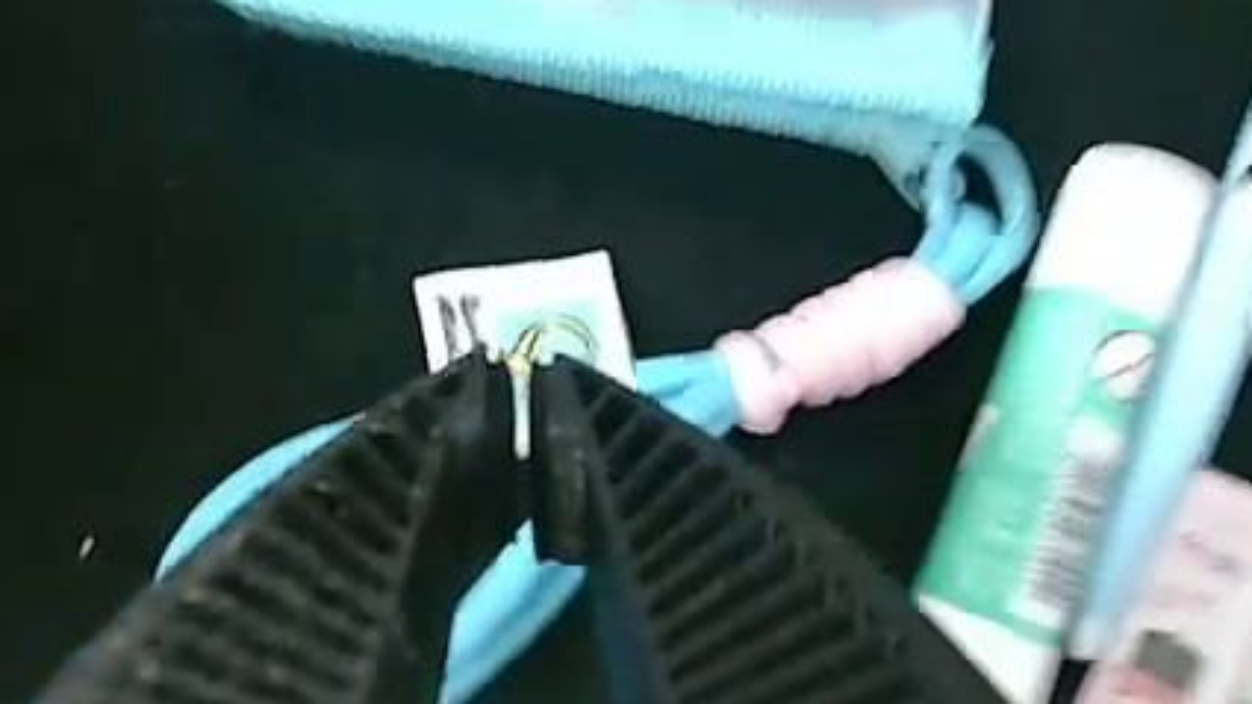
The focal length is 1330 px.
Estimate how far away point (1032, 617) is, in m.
0.191
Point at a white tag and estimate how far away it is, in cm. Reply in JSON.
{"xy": [534, 310], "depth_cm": 20.9}
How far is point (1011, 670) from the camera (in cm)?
19.0
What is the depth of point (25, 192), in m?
0.211
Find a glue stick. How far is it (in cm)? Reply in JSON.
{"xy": [1006, 561], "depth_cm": 19.1}
